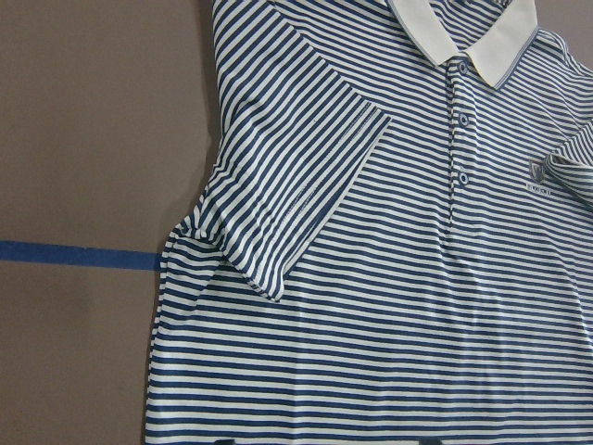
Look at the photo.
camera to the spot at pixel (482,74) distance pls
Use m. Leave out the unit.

0.374

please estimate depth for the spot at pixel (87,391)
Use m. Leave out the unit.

0.221

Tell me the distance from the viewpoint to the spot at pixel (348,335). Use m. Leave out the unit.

0.284

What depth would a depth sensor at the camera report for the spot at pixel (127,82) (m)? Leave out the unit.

0.256

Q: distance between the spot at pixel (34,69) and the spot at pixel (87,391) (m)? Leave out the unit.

0.176

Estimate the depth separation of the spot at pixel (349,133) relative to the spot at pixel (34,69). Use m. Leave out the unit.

0.072

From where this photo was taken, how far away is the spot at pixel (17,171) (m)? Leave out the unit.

0.225

